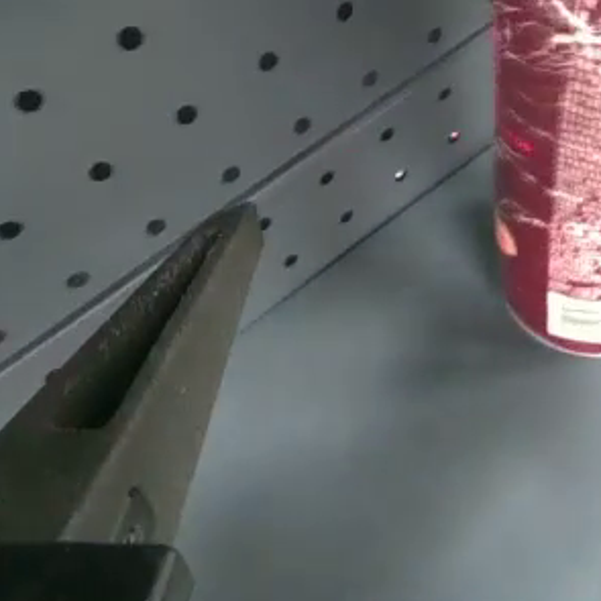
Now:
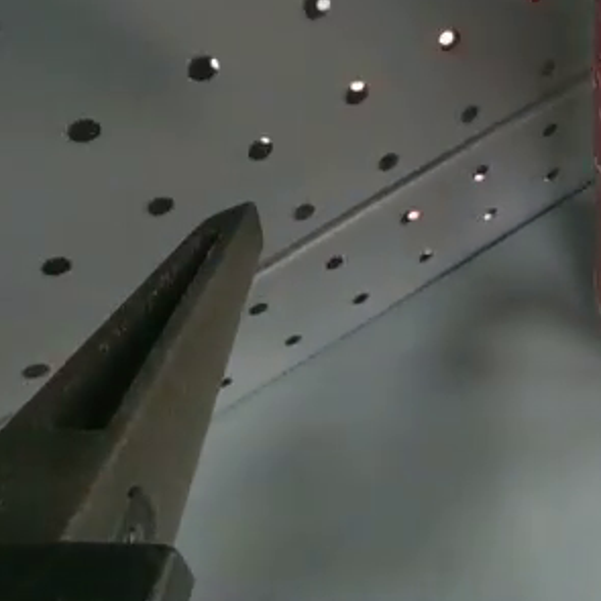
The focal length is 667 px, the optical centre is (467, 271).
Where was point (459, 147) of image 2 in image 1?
[366, 110]
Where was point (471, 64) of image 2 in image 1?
[367, 33]
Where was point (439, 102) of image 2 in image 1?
[342, 69]
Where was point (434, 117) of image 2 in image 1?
[340, 83]
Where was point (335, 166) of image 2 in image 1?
[254, 130]
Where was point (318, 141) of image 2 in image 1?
[237, 107]
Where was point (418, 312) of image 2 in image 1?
[346, 270]
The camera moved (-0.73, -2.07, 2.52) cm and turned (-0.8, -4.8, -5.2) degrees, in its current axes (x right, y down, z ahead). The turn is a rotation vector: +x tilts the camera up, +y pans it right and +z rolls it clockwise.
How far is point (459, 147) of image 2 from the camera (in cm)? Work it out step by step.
Match in image 1: (366, 110)
Lens distortion: small
Corrected for the turn = (366, 110) rotated by (0.8, 4.8, 5.2) degrees = (438, 96)
Parallax in y = 96 − 147 = -51 px
Pixels from centre = 96 − 271 = -175 px
Depth = (focal length × move down − pixels from centre × move ahead) ÷ parallax = (667 × (-2.07) − (-175) × 2.52) ÷ (-51) = (-1380.69 − (-441)) ÷ (-51) = -939.69 ÷ (-51) = 18.4 cm
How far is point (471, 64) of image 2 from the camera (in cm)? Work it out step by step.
Match in image 1: (367, 33)
Lens distortion: small
Corrected for the turn = (367, 33) rotated by (0.8, 4.8, 5.2) degrees = (445, 19)
Parallax in y = 19 − 64 = -45 px
Pixels from centre = 19 − 271 = -252 px
Depth = (focal length × move down − pixels from centre × move ahead) ÷ parallax = (667 × (-2.07) − (-252) × 2.52) ÷ (-45) = (-1380.69 − (-635.04)) ÷ (-45) = -745.65 ÷ (-45) = 16.6 cm
